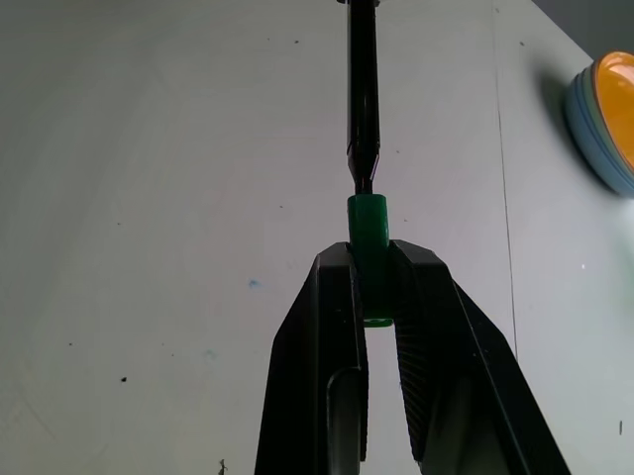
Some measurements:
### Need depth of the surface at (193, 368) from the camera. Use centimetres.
about 17.8 centimetres

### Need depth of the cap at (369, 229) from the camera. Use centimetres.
about 9.6 centimetres

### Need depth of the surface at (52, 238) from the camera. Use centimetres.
about 16.7 centimetres

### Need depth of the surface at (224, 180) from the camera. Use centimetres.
about 21.6 centimetres

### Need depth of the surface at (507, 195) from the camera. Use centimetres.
about 34.9 centimetres

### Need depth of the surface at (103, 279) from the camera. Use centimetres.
about 17.2 centimetres

